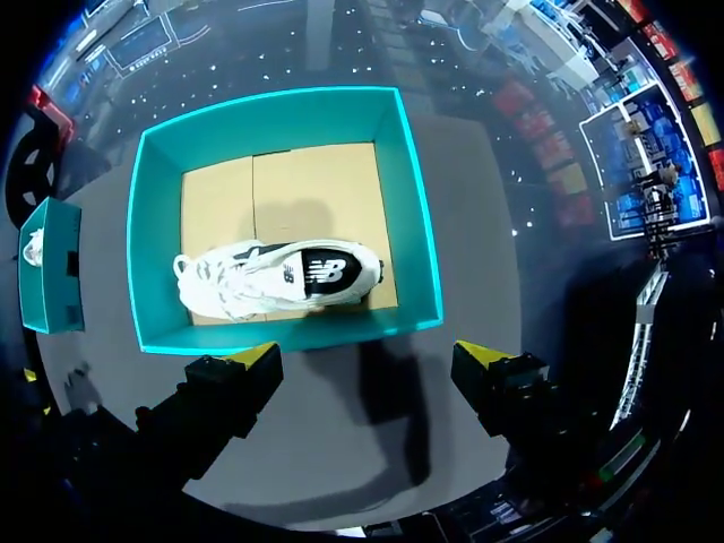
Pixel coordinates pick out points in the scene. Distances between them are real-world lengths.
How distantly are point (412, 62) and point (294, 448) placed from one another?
0.88 metres

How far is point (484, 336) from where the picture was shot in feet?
1.35

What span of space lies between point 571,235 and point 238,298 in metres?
0.79

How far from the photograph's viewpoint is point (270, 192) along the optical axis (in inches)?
13.86

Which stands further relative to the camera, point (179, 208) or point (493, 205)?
point (493, 205)

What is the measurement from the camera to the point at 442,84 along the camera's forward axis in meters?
0.45

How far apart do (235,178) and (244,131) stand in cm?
8.8

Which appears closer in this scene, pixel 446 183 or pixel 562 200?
pixel 446 183

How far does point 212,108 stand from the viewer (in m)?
0.21

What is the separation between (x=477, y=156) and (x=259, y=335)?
1.697ft

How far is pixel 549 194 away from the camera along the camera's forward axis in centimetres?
48.8

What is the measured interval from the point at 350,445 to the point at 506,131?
785 mm

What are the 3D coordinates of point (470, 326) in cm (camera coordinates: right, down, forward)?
(19.1, 12.2, 40.7)

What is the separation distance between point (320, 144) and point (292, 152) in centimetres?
4.9

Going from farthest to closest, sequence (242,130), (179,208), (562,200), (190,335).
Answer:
(562,200), (179,208), (242,130), (190,335)

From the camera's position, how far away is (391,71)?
42.3cm

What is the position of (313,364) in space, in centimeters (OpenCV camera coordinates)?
(-8.5, 16.6, 35.1)

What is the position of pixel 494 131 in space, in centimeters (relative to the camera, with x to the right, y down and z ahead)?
(31.2, -31.5, 46.5)

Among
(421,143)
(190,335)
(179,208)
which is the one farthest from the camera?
(421,143)

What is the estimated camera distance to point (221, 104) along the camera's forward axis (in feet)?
0.71

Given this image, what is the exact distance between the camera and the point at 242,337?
247mm

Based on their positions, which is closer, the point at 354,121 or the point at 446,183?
the point at 354,121

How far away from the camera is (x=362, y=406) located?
0.36m
